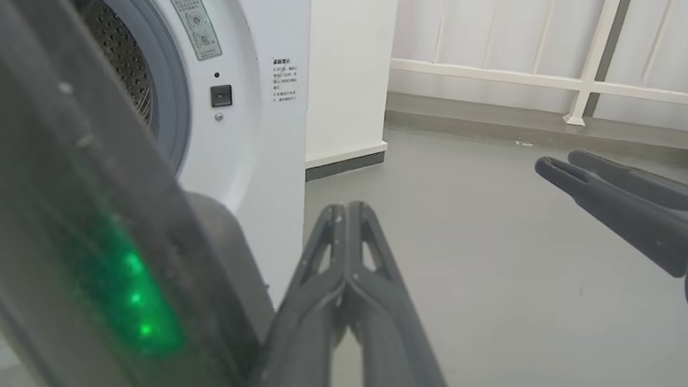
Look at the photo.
Which one is less deep in the scene, the spot at pixel x=402, y=151 or the spot at pixel x=158, y=24?
[A] the spot at pixel x=402, y=151 [B] the spot at pixel x=158, y=24
[B]
Which one is less deep in the scene, the spot at pixel x=628, y=109 or the spot at pixel x=553, y=345?
[A] the spot at pixel x=628, y=109 [B] the spot at pixel x=553, y=345
[B]
Which one is less deep in the scene, the spot at pixel x=539, y=210 or the spot at pixel x=560, y=126?
[A] the spot at pixel x=560, y=126 [B] the spot at pixel x=539, y=210
[B]
I want to know how far the spot at pixel x=444, y=211 is from the camera.
[A] 1.19 metres [B] 0.84 metres [C] 0.60 metres [D] 1.68 metres
[A]
what is distance between the spot at pixel x=628, y=109 and the spot at pixel x=402, y=151
[A] 2.84 metres [B] 1.61 metres [C] 0.91 metres
[C]
The spot at pixel x=553, y=345 is how far from the spot at pixel x=539, y=210?
[A] 0.52 metres [B] 0.35 metres [C] 0.77 metres
[A]
